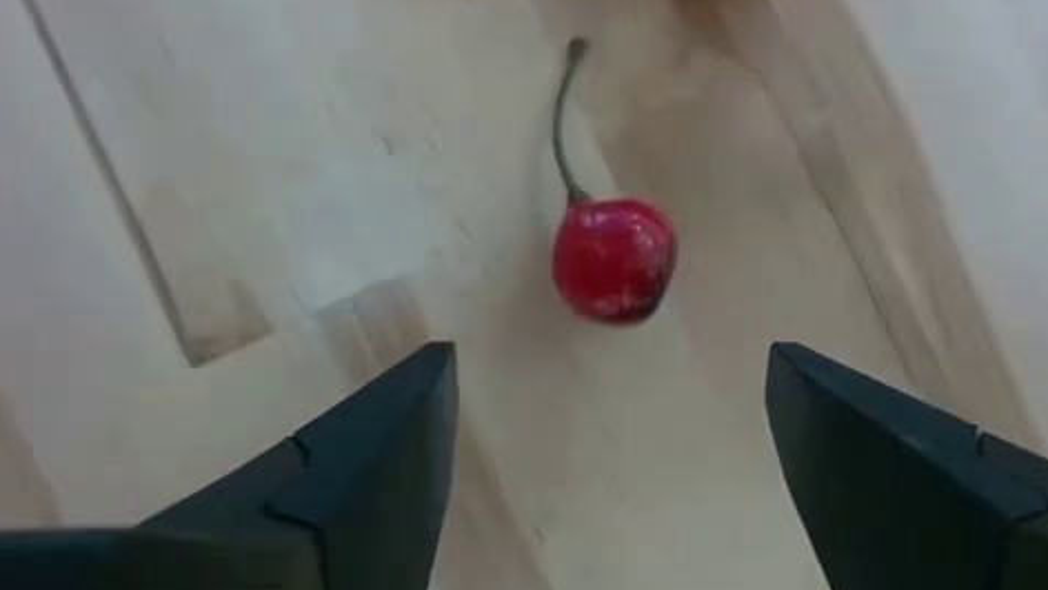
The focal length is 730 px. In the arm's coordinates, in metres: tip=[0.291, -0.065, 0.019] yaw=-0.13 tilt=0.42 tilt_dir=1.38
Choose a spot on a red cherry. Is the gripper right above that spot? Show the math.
Red cherry: at (613, 258)
Going straight down, the gripper lands at: (618, 358)
Error right in the picture ≈ -0.002 m
Error up in the picture ≈ 0.019 m
Picture right, in the arm's axes = (cos(yaw), sin(yaw)) = (cos(-0.13), sin(-0.13)) = (0.992, -0.130)
Picture up, in the arm's axes = (-sin(yaw), cos(yaw)) = (0.130, 0.992)
Move = error right × picture right + error up × picture up = -0.002 × (0.992, -0.130) + 0.019 × (0.130, 0.992) = (0.000, 0.019) m
Goal = tip + move = (0.291, -0.065) + (0.000, 0.019) = (0.291, -0.046) m
Length of the move = √(0.000² + 0.019²) = 0.019 m
Lined up (within 0.02 m)? 0.019 < 0.02, so yes
